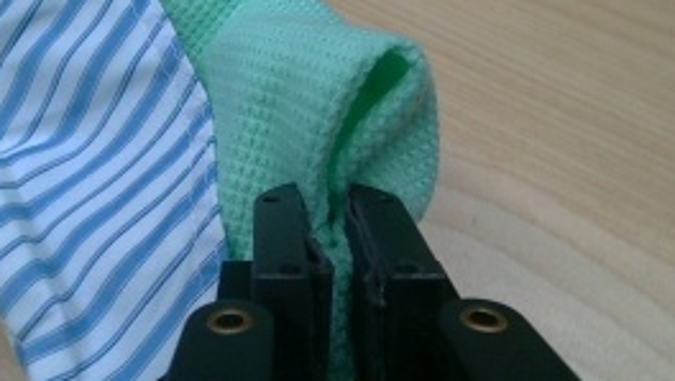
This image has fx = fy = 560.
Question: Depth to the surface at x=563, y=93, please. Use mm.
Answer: 200

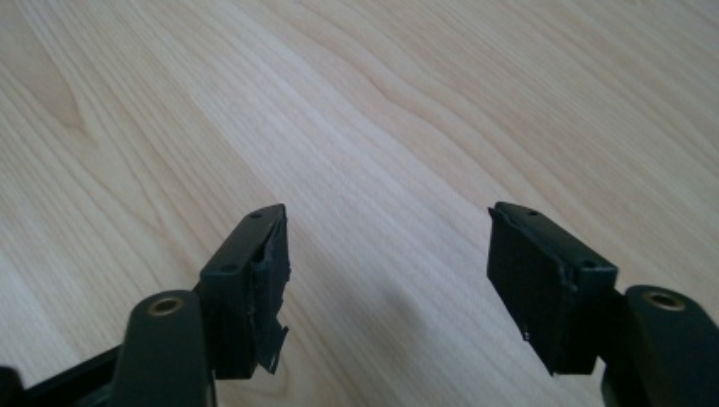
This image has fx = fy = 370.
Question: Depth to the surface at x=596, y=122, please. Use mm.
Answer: 186

